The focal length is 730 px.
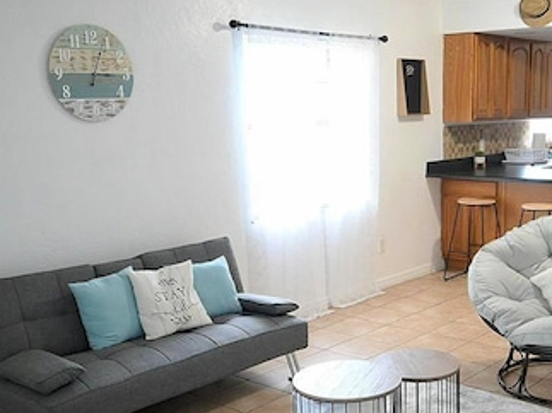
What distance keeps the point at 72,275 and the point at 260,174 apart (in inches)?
62.7

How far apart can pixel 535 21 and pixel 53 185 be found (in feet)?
13.3

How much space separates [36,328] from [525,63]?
5.48 metres

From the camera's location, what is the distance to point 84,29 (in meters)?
4.17

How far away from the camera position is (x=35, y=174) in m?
4.02

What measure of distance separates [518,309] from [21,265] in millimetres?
2655

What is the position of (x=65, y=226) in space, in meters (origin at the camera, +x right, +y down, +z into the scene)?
(-1.15, 0.12, 4.14)

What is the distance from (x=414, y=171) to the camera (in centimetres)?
653

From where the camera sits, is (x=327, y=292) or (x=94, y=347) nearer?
(x=94, y=347)

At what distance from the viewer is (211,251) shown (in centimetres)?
450

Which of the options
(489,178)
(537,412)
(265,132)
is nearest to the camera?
(537,412)

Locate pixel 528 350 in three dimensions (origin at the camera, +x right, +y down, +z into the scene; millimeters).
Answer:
(1318, 751, 3645)

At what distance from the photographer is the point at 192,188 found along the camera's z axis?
4.76 meters

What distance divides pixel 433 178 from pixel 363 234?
1.29m

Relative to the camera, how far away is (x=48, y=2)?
13.2 ft

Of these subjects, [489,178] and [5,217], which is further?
[489,178]

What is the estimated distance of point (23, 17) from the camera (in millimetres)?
3936

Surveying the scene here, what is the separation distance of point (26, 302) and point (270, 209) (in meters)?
1.91

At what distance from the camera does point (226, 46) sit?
16.0 feet

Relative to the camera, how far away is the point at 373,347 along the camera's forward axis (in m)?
4.74

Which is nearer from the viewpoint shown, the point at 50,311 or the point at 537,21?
the point at 50,311

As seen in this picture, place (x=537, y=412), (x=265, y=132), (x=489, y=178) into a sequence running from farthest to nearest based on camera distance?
(x=489, y=178), (x=265, y=132), (x=537, y=412)

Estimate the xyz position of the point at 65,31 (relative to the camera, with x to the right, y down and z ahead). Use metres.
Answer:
(-1.11, -0.92, 4.08)
